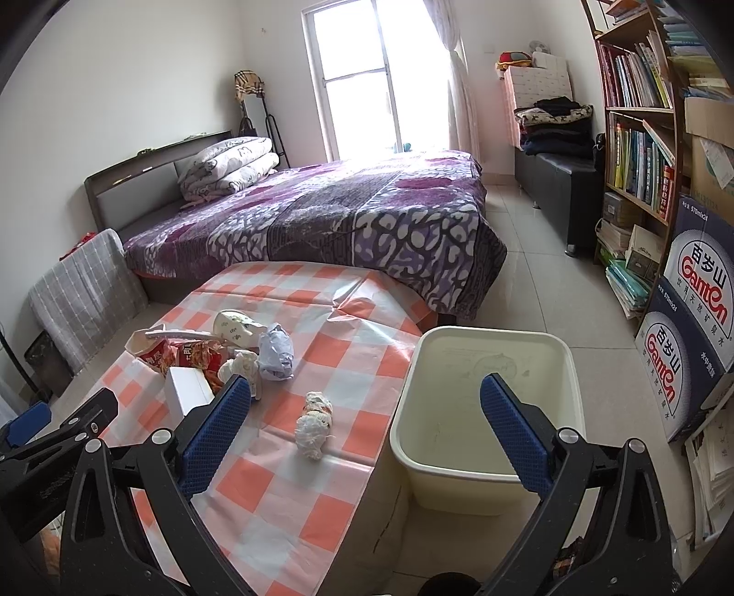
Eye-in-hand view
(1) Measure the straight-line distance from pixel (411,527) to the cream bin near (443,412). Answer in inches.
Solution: 9.0 inches
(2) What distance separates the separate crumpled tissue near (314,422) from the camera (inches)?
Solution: 10.8 inches
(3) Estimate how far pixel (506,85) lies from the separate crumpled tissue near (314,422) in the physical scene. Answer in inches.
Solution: 93.5 inches
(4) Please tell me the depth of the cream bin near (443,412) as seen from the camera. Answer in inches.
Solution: 19.3 inches
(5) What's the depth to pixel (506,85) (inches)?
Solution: 57.7 inches
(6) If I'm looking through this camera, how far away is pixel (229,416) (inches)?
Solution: 3.5 inches
